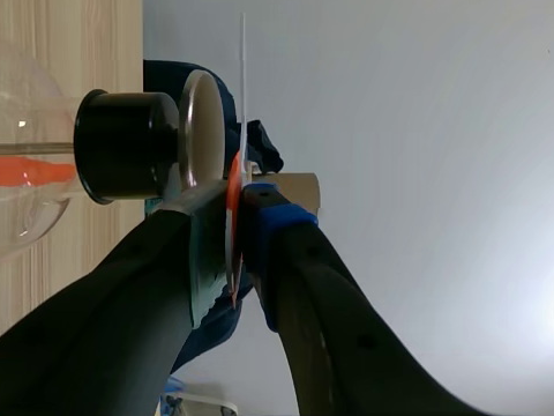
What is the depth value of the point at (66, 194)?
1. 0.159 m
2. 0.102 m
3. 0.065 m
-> 1
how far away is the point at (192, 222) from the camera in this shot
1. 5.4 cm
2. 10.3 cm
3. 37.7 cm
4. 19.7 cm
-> 2
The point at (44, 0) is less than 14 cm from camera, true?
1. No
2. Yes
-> 1
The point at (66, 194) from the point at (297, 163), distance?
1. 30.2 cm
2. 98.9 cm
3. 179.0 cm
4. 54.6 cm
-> 2
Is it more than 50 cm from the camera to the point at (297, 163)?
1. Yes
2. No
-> 1
